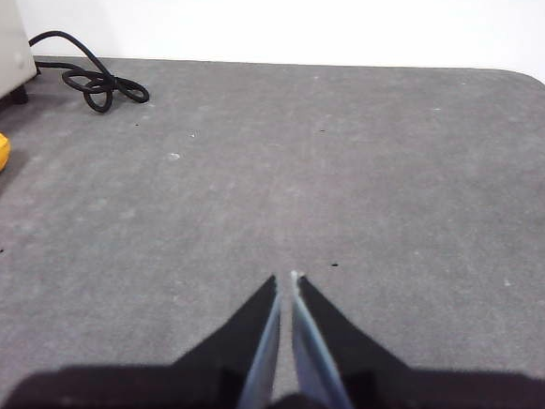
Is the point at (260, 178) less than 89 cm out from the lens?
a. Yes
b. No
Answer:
a
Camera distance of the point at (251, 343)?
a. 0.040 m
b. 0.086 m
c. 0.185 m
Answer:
b
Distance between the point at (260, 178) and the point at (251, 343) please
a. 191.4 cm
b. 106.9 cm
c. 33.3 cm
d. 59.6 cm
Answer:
c
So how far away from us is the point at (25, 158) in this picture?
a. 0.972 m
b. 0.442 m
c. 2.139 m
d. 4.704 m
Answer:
b
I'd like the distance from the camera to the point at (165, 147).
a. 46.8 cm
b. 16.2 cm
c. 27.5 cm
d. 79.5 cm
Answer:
a
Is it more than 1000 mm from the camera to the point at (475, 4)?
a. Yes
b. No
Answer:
b
